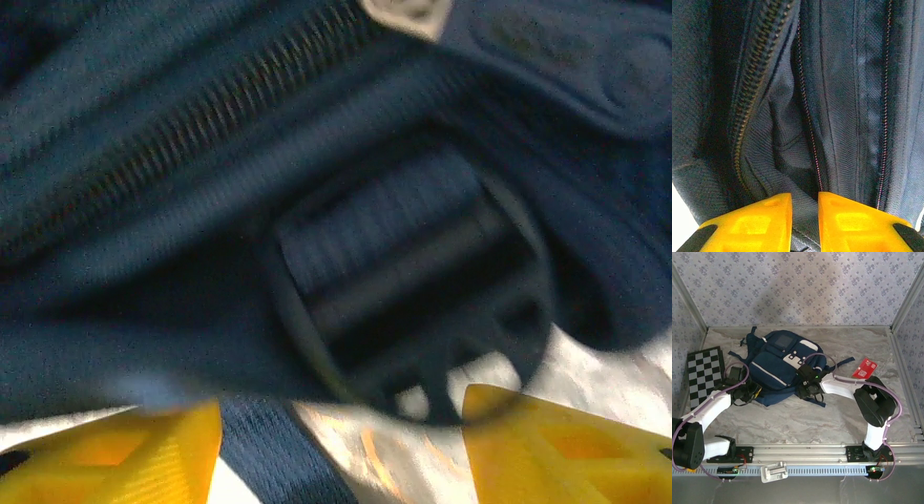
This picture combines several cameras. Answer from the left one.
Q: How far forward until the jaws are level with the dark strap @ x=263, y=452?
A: Still 0.010 m.
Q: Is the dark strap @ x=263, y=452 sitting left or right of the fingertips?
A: Should be left.
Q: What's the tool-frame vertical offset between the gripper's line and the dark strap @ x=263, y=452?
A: Target offset 0.027 m down.
